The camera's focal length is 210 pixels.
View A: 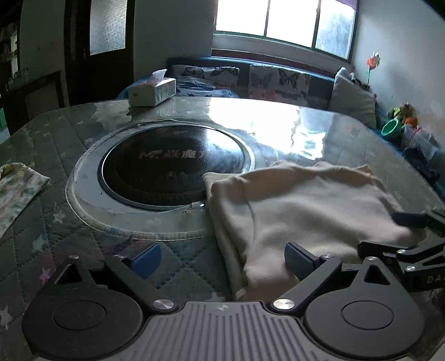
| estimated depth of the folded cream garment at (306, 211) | 19.3 centimetres |
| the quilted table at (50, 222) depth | 17.5 centimetres |
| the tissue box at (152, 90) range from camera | 43.7 centimetres |
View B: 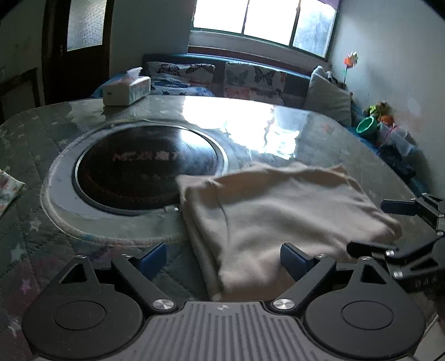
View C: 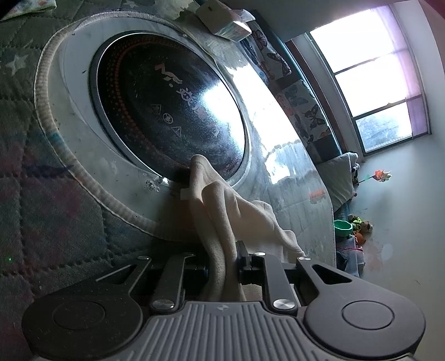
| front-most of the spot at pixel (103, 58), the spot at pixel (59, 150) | the spot at pixel (59, 150) |
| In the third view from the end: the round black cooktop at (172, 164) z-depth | 28.4 centimetres |
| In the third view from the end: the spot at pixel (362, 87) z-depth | 181.3 centimetres |
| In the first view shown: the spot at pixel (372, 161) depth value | 36.8 centimetres |
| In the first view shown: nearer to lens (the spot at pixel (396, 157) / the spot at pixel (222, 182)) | the spot at pixel (222, 182) |
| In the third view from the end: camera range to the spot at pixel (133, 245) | 17.5 centimetres |
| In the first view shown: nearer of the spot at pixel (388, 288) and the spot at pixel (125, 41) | the spot at pixel (388, 288) |
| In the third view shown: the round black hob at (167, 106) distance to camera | 18.9 centimetres |
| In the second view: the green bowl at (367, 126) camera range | 165.9 centimetres |
